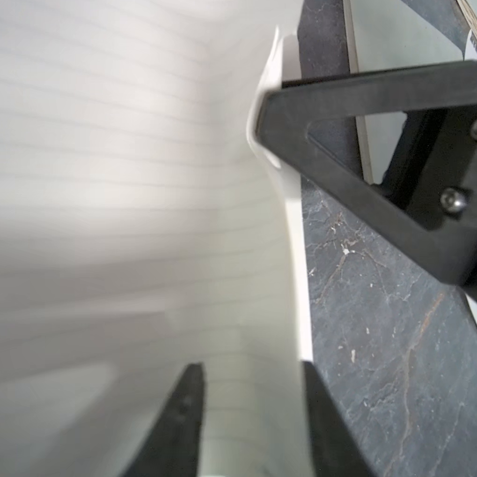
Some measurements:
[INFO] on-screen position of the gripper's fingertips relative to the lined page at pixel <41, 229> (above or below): Below
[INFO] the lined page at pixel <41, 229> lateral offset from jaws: Left: 5.6 cm
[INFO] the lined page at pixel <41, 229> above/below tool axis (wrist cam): Up: 4.3 cm
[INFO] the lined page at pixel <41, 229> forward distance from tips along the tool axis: 1.3 cm
